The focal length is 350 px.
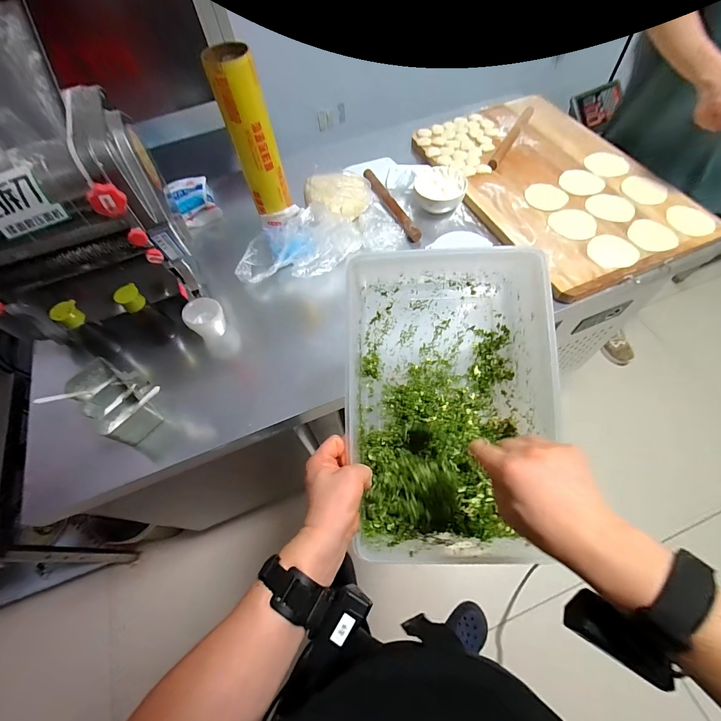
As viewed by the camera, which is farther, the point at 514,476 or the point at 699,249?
the point at 699,249

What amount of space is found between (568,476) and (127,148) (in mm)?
737

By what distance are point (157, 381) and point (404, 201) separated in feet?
2.40

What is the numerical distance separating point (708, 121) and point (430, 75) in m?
0.87

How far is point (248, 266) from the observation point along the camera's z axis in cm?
81.1

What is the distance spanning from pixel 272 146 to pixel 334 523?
0.71m

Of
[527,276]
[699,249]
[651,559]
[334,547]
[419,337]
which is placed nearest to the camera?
[651,559]

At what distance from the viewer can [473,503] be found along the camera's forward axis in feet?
1.57

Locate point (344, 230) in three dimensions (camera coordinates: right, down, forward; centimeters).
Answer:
(-3.6, -28.1, 76.7)

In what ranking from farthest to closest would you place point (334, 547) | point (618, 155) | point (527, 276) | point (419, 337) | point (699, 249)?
point (618, 155)
point (699, 249)
point (419, 337)
point (527, 276)
point (334, 547)

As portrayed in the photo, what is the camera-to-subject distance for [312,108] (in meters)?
1.17

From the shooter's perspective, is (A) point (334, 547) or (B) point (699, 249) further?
(B) point (699, 249)

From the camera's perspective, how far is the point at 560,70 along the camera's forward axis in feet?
4.28

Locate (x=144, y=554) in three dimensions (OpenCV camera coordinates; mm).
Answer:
(-728, 653, 1193)

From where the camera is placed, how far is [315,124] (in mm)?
1199

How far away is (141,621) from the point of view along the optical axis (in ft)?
3.95

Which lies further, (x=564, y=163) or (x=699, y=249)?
(x=564, y=163)

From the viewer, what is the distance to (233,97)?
0.61m

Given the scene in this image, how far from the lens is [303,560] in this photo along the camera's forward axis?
1.093 ft

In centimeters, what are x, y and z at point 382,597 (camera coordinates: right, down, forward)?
(7.3, 77.2, 115.3)

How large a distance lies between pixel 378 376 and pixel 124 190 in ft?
1.59

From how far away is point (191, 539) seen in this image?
1224mm

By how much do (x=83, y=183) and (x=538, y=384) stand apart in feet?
2.30
